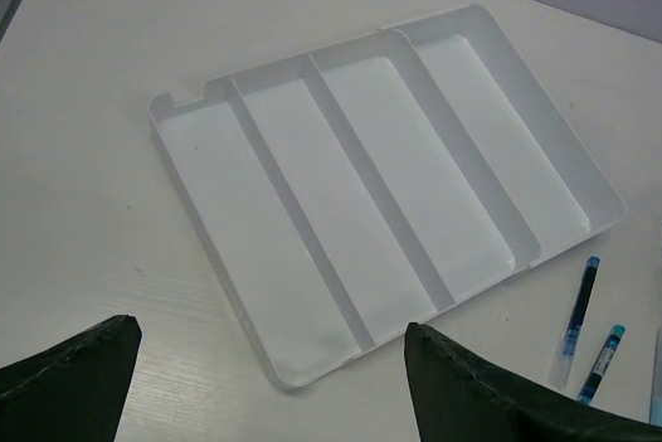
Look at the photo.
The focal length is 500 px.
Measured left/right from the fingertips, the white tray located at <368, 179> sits 7.7 cm to the right.
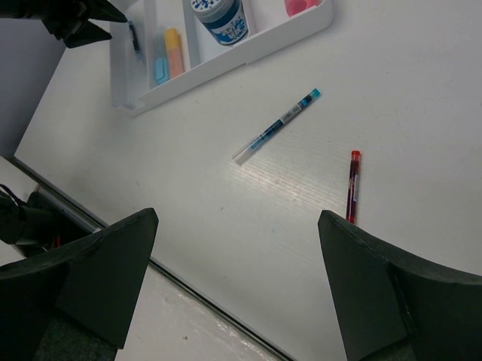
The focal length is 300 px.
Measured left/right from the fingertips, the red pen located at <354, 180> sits 12.3 cm to the right.
